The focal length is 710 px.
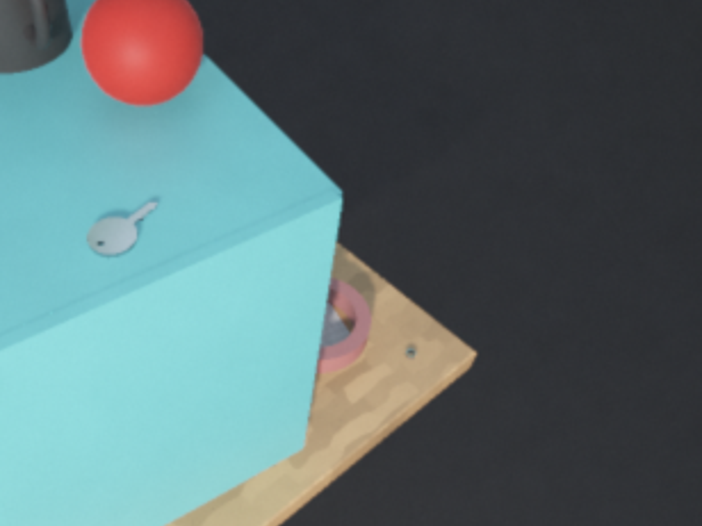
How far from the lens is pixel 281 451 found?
0.623 meters

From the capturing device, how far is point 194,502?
1.924 feet

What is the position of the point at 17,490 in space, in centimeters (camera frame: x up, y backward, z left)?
(-14.2, -41.0, 20.5)

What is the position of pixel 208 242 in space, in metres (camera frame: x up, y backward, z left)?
(0.011, -0.382, 0.077)

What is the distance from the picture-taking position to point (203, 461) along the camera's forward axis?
54.2cm

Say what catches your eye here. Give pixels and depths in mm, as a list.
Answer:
- key (117, 233): 375 mm

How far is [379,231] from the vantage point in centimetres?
171.6

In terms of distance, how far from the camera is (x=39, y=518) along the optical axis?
17.67 inches

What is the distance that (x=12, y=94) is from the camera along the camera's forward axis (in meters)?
0.449

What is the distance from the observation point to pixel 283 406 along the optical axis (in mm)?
561

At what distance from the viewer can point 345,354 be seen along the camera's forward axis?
69.4 cm

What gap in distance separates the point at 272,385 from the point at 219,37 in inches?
73.52

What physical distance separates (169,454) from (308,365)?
12.2 centimetres
